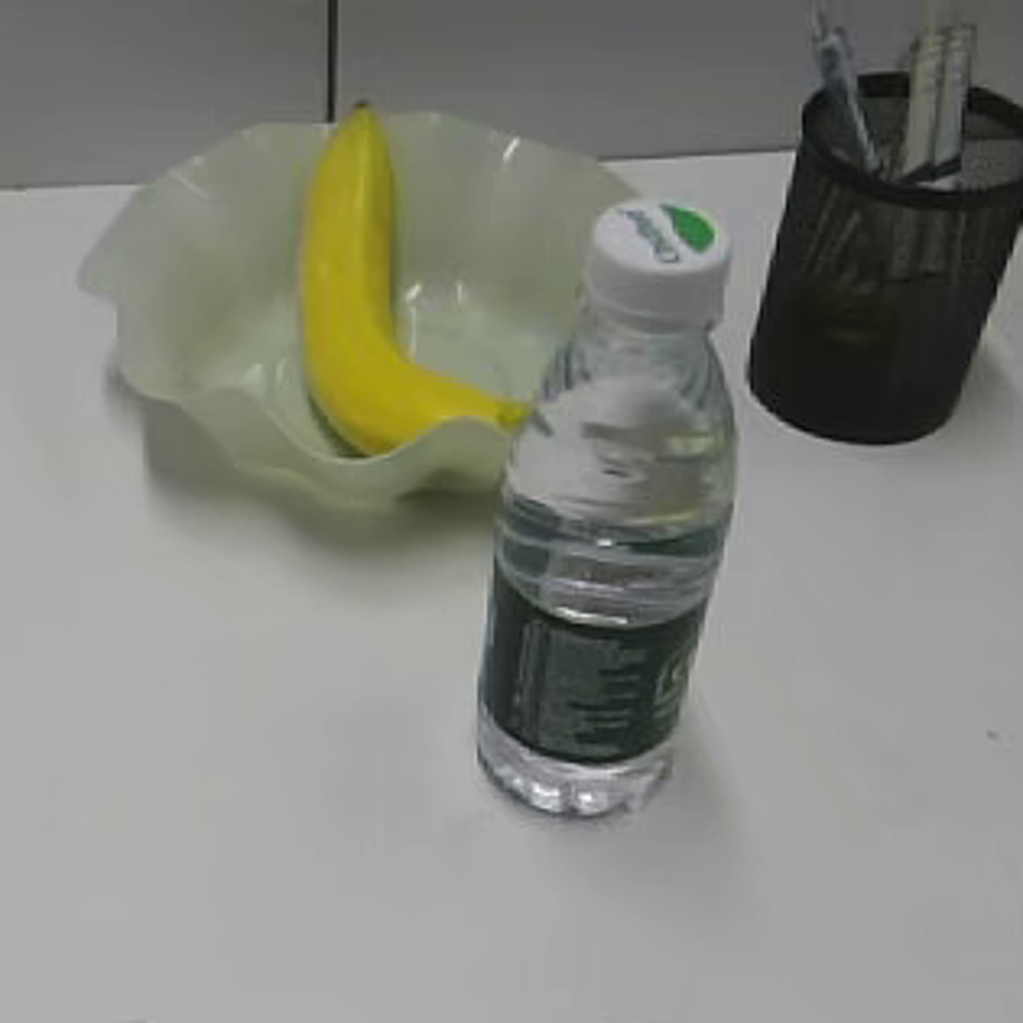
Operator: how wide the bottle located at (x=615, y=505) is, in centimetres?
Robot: 5.5
